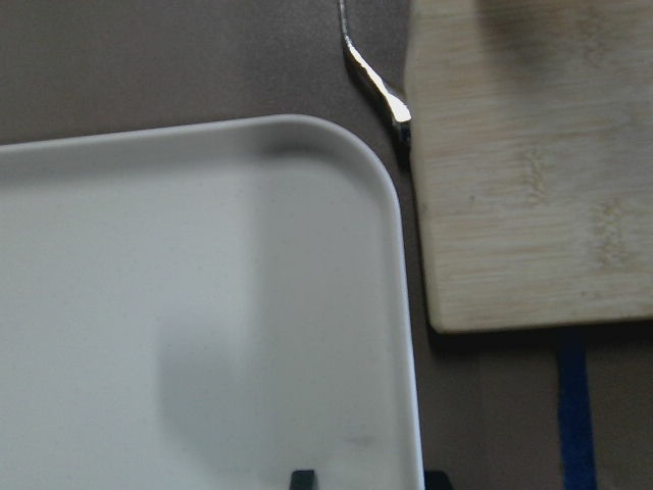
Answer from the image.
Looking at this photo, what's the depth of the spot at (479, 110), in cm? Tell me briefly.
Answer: The spot at (479, 110) is at a depth of 13.9 cm.
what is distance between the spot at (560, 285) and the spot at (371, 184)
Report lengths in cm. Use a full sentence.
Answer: The Euclidean distance from the spot at (560, 285) to the spot at (371, 184) measures 6.3 cm.
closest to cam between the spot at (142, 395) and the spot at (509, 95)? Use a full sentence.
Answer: Of the spot at (142, 395) and the spot at (509, 95), nearest the camera position is the spot at (509, 95).
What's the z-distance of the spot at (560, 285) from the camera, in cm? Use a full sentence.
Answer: Looking through the camera, the spot at (560, 285) is about 13.5 cm away.
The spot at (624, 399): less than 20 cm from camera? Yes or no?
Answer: yes
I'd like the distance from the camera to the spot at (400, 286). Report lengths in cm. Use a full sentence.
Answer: The camera is separated from the spot at (400, 286) by 14.5 cm.
